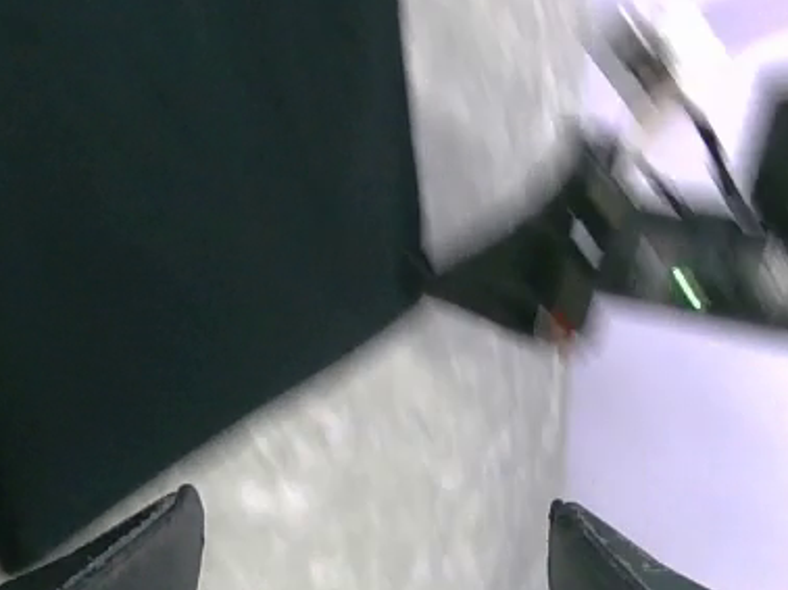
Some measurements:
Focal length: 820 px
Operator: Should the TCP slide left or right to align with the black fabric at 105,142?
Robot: Left, that's it.
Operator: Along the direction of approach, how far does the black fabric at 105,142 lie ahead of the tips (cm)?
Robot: The black fabric at 105,142: 18.2 cm.
